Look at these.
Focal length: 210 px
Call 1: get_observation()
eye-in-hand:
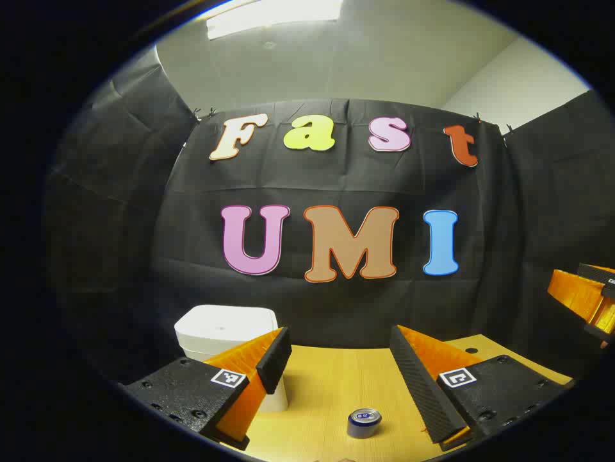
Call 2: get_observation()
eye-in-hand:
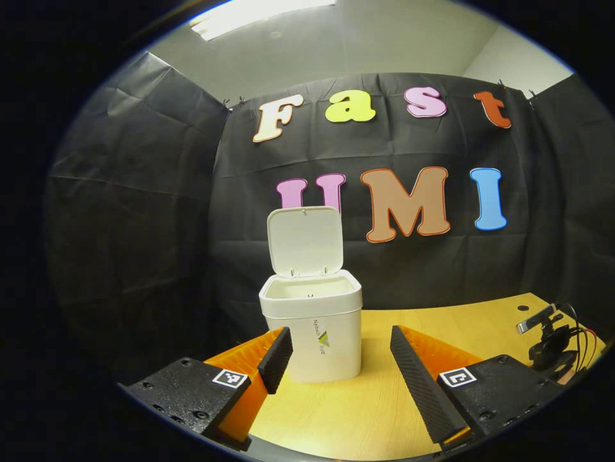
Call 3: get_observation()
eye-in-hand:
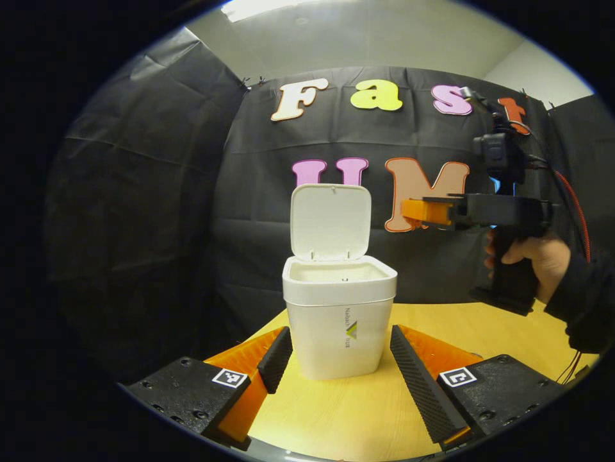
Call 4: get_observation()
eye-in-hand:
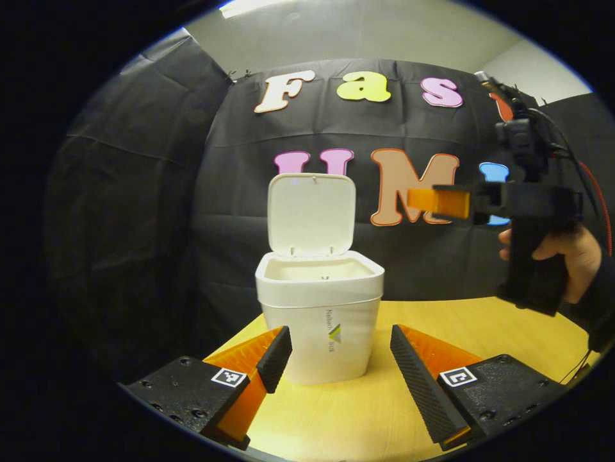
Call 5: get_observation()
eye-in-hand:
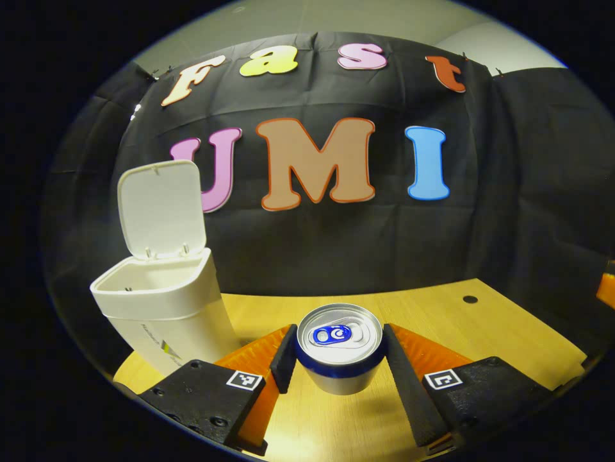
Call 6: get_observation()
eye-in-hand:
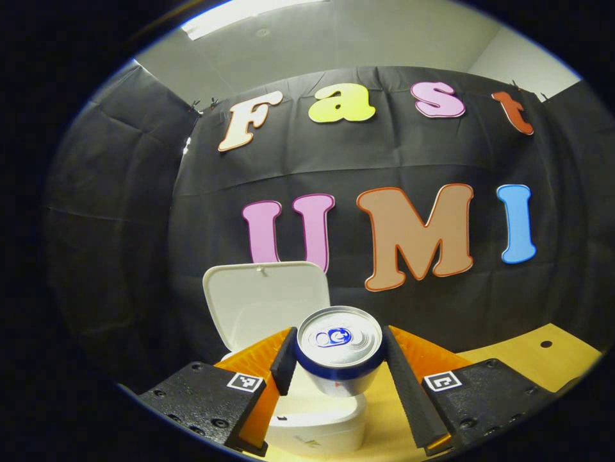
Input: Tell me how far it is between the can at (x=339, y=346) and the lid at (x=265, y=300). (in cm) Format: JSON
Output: {"result_cm": 18.0}
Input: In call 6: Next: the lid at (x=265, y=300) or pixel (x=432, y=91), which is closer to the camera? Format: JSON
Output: {"result": "lid at (x=265, y=300)"}
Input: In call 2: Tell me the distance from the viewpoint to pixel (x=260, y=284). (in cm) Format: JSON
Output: {"result_cm": 93.1}
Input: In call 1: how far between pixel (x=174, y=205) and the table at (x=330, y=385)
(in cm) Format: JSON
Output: {"result_cm": 105.6}
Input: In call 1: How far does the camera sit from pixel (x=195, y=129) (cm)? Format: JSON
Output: {"result_cm": 93.9}
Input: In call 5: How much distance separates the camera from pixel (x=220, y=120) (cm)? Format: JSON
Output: {"result_cm": 52.6}
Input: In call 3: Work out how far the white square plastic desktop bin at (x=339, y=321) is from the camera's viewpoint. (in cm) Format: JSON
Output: {"result_cm": 30.6}
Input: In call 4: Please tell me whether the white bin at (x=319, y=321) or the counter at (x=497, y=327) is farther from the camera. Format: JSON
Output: {"result": "counter"}
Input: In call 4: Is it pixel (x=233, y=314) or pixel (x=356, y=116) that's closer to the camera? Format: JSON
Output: {"result": "pixel (x=356, y=116)"}
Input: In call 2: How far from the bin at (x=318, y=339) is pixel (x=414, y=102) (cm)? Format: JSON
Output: {"result_cm": 98.8}
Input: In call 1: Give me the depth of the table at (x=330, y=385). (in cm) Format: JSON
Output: {"result_cm": 42.4}
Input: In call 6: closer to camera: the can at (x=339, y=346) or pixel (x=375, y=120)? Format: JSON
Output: {"result": "can at (x=339, y=346)"}
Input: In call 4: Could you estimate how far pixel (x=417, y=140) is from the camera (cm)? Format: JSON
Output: {"result_cm": 57.7}
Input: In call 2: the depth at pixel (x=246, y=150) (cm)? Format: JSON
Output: {"result_cm": 93.7}
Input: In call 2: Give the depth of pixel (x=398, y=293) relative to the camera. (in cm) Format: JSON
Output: {"result_cm": 70.3}
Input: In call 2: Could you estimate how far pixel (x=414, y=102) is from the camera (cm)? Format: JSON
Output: {"result_cm": 60.4}
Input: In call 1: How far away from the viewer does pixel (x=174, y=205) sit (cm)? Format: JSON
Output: {"result_cm": 84.9}
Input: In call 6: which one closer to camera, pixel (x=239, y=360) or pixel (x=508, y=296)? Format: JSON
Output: {"result": "pixel (x=239, y=360)"}
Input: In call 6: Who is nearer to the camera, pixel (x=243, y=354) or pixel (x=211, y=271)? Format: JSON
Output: {"result": "pixel (x=243, y=354)"}
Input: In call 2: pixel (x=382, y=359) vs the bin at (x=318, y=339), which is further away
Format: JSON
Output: {"result": "pixel (x=382, y=359)"}
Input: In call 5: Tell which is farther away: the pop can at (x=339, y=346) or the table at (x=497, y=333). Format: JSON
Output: {"result": "table"}
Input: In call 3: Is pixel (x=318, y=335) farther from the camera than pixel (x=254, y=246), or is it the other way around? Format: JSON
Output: {"result": "pixel (x=254, y=246)"}
